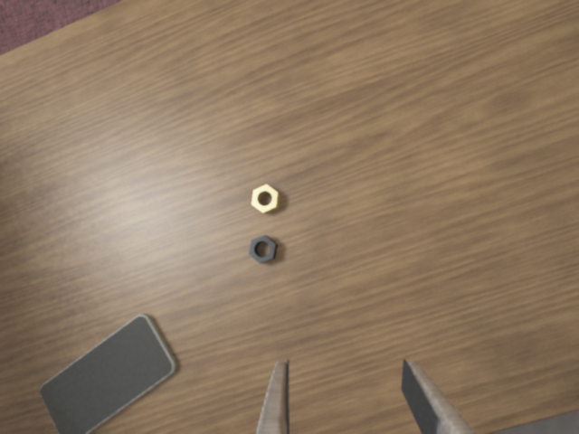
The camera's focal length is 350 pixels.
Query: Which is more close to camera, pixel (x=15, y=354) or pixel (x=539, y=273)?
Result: pixel (x=539, y=273)
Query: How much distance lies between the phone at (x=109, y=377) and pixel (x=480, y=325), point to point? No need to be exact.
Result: ~379mm
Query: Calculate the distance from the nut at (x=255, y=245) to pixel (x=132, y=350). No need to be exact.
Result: ~172mm
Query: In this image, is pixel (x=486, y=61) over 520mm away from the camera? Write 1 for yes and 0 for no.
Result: 0
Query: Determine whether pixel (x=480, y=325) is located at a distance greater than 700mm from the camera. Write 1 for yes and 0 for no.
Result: 0
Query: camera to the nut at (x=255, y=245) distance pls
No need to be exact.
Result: ~356mm
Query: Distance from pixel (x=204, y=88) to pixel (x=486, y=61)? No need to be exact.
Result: ~304mm
